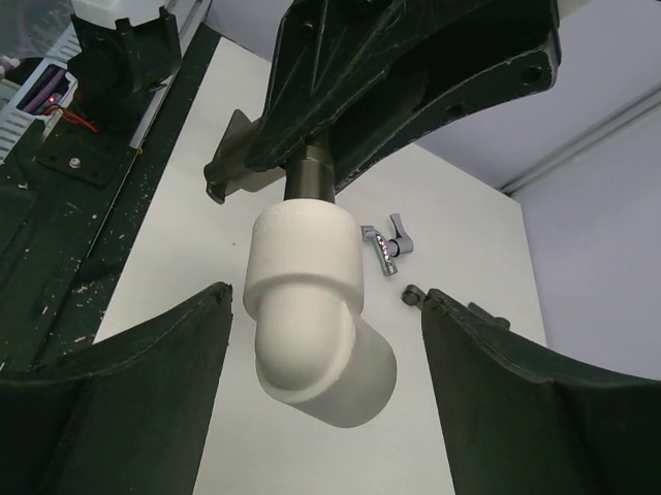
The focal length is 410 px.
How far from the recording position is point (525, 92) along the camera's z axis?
6.57 inches

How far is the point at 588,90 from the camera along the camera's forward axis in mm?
719

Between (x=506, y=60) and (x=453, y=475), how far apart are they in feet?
0.483

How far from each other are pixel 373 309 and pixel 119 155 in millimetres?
366

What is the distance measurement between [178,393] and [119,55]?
372mm

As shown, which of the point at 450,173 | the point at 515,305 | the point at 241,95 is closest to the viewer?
the point at 241,95

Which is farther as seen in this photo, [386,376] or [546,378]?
[386,376]

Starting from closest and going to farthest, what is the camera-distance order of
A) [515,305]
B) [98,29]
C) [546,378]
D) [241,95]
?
[546,378]
[98,29]
[241,95]
[515,305]

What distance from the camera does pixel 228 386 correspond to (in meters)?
0.414

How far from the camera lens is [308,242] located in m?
0.113

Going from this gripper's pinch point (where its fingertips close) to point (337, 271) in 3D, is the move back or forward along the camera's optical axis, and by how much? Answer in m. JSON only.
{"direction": "back", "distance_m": 0.039}

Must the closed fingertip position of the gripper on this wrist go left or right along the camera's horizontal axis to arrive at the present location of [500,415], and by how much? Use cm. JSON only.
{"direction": "right", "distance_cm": 3.7}

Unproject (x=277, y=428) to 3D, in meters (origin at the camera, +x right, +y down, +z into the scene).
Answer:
(-0.057, 0.190, 0.421)

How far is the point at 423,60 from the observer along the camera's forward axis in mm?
176

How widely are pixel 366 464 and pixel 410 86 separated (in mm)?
422

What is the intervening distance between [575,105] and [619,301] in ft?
1.201

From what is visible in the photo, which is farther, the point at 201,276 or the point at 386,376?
the point at 201,276

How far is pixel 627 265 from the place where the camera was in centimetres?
66.2

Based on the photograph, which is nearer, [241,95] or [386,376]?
[386,376]

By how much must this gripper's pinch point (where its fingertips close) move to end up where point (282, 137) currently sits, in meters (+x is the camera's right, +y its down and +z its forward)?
(-0.016, -0.060, 0.006)

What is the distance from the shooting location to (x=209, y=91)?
571 millimetres

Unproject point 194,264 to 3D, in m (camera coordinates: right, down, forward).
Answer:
(-0.154, 0.020, 0.452)

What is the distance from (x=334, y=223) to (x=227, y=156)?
0.093 m

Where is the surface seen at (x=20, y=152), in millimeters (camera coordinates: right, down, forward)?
(-313, -95, 401)

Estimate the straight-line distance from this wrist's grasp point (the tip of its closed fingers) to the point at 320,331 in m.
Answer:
0.047

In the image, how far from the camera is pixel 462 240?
72.8cm

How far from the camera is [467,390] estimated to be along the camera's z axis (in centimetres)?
10.0
